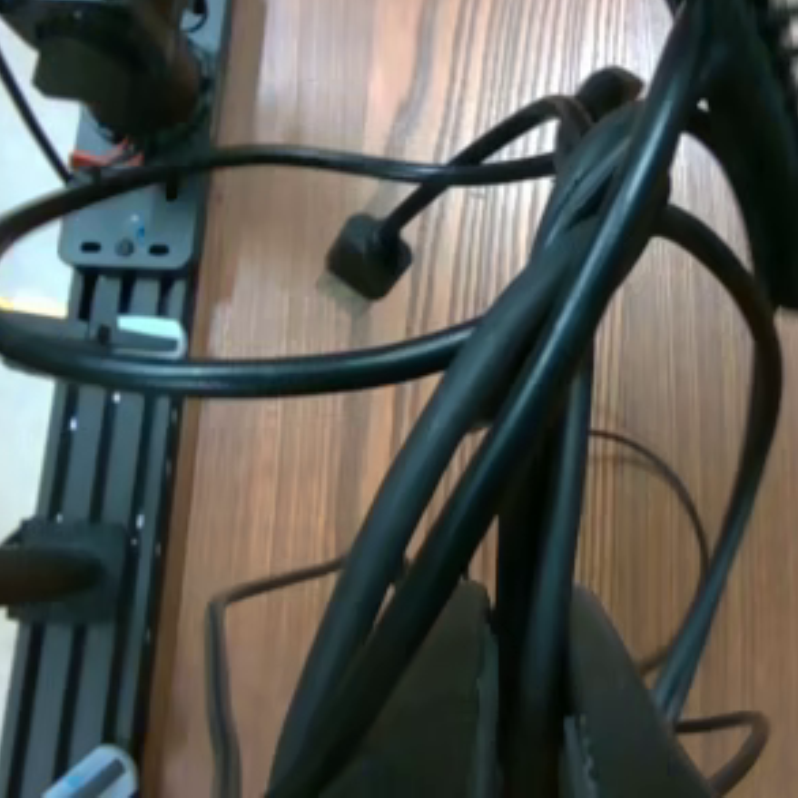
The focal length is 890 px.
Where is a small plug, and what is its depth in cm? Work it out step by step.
Location: (369, 257)
Endpoints: (337, 234), (398, 280)
Span in pixels = √((398 - 337)² + (280 - 234)²) = 76 px
Actual span ≈ 4.3 cm
Depth = focal length · actual span / span in pixels = 890 · 4.3 / 76 = 50.4 cm
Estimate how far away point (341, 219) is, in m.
0.492
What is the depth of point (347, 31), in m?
0.521
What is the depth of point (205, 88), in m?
0.479
